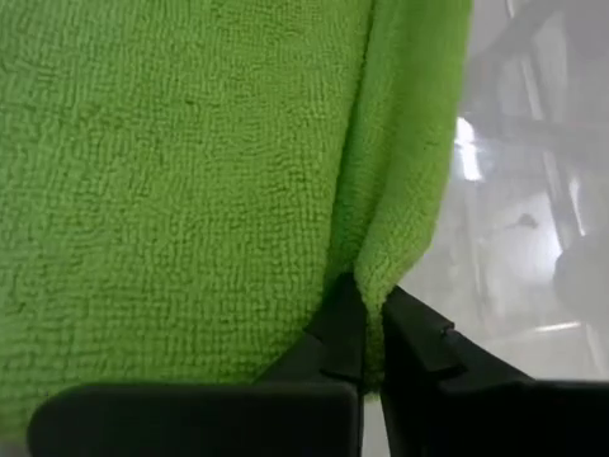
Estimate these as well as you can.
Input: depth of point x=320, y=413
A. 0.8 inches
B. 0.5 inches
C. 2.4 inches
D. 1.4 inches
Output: D. 1.4 inches
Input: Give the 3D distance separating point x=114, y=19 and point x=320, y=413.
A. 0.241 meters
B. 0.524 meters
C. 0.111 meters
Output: C. 0.111 meters
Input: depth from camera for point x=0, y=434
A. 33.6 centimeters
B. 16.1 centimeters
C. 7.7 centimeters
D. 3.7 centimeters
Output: C. 7.7 centimeters
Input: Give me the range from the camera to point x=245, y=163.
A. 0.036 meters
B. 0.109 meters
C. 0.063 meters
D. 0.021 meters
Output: B. 0.109 meters
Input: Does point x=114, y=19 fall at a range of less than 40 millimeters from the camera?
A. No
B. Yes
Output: A. No
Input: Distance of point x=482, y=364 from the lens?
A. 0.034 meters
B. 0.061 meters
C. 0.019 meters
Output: B. 0.061 meters
